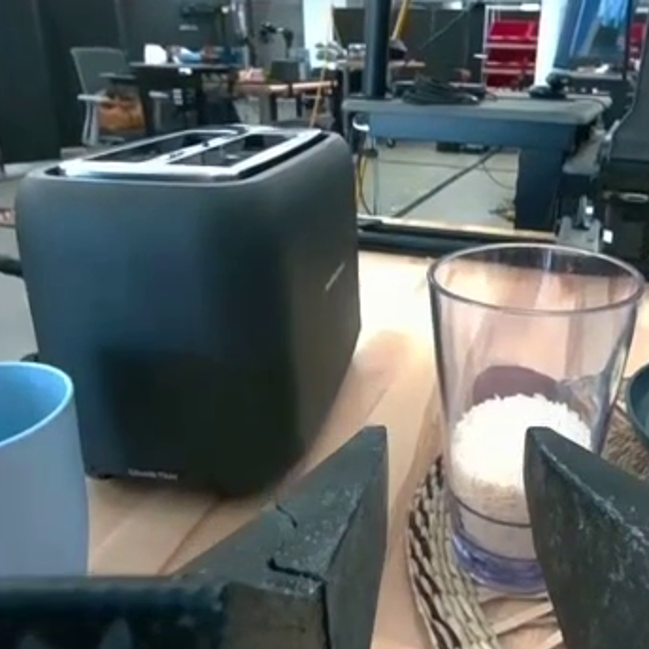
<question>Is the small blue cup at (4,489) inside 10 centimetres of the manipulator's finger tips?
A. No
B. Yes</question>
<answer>A</answer>
